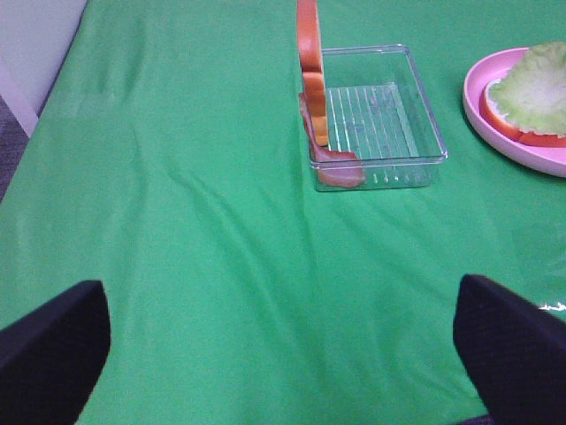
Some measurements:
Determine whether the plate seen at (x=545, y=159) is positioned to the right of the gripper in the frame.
Yes
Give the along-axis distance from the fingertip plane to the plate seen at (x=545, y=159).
12.3 inches along the approach axis.
